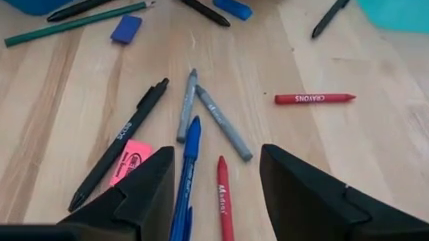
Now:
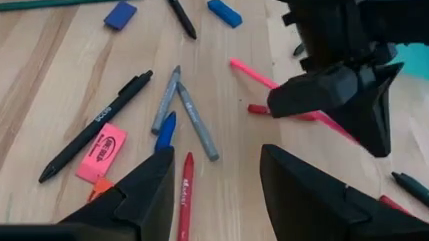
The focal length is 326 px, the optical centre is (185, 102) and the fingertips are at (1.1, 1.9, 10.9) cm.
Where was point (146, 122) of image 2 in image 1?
[170, 132]
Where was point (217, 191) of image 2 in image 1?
[257, 193]
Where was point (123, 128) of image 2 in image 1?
[147, 142]
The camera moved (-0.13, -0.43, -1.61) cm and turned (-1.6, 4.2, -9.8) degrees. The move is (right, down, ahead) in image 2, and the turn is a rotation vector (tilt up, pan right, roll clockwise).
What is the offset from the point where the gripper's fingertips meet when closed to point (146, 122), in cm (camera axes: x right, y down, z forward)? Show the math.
Match in image 1: (170, 132)
Lens distortion: small
With the camera's turn undone = (170, 132) rotated by (1.6, -4.2, 9.8) degrees = (142, 118)
Shift in x = 142 - 146 = -4 px, too small to triangulate
Depth ~ 29.2 cm
Right of the camera = (x - centre x) * depth / focal length = (146 - 185) * 29.2 / 326 = -3.5 cm
Down from the camera = (y - centre y) * depth / focal length = (122 - 102) * 29.2 / 326 = 1.8 cm
Offset = (right, down, depth) - fingertips = (-3.5, 1.8, 29.2) - (1.1, 1.9, 10.9) = (-4.6, -0.1, 18.3) cm
Is that point where the fingertips would close? no
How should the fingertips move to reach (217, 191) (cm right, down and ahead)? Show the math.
Match in image 1: (257, 193)
Lens distortion: small
With the camera's turn undone = (257, 193) rotated by (1.6, -4.2, 9.8) degrees = (217, 191)
Shift in x = 217 - 217 = 0 px, too small to triangulate
Depth ~ 27.2 cm
Right of the camera = (x - centre x) * depth / focal length = (217 - 185) * 27.2 / 326 = 2.7 cm
Down from the camera = (y - centre y) * depth / focal length = (191 - 102) * 27.2 / 326 = 7.4 cm
Offset = (right, down, depth) - fingertips = (2.7, 7.4, 27.2) - (1.1, 1.9, 10.9) = (1.6, 5.5, 16.3) cm
Is that point where the fingertips would close? no
